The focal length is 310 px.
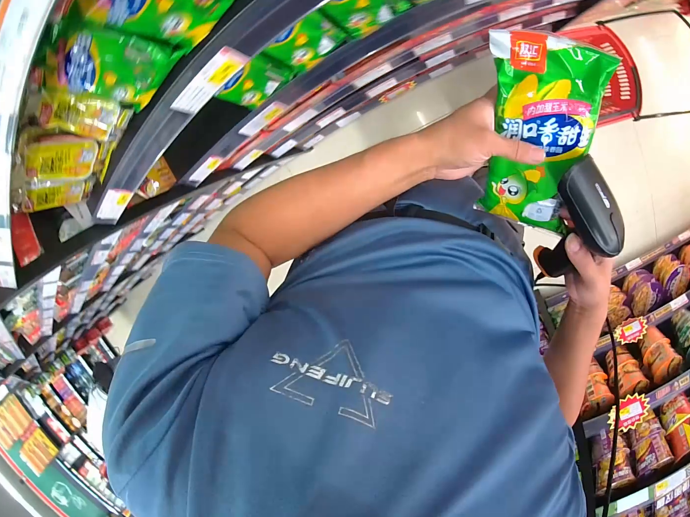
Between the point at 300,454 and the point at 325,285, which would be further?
the point at 325,285

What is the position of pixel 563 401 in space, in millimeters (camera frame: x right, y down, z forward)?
(291, 191, 294)

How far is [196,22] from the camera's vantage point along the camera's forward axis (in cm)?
20.8

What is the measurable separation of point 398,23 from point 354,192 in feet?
1.098

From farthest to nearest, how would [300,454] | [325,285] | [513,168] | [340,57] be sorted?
[340,57], [513,168], [325,285], [300,454]

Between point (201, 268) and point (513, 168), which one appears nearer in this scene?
point (201, 268)

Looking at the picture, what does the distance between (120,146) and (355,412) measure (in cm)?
45.0

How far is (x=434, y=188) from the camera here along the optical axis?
1.169ft

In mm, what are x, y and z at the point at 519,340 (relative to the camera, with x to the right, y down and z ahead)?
(161, 75, 240)

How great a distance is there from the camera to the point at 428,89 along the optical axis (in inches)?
40.00

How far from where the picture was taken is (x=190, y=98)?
0.919 feet

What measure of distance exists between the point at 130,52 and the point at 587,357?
25.20 inches

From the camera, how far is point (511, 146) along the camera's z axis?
0.233 meters

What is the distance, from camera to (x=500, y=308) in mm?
246

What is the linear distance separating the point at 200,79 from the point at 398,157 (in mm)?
231

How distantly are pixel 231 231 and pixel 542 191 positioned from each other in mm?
328

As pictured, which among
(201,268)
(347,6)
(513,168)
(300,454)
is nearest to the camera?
(300,454)

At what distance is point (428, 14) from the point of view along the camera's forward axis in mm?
375

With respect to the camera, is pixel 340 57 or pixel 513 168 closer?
pixel 513 168

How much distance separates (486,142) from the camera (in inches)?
9.15

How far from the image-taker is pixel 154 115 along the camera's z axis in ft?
0.906

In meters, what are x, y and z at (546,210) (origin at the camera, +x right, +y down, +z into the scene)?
(0.221, -0.054, 0.279)

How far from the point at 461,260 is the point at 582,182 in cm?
14.4
